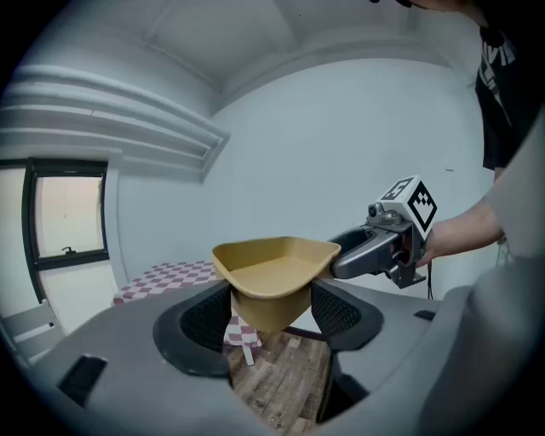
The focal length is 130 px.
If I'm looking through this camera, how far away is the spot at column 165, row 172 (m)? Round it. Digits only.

1.09

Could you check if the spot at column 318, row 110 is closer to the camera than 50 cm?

No.

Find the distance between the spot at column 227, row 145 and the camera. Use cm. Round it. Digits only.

126

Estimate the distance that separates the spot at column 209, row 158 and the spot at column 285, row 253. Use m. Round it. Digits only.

1.65

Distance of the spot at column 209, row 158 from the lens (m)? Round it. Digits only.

1.41

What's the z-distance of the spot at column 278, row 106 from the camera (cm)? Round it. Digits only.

95

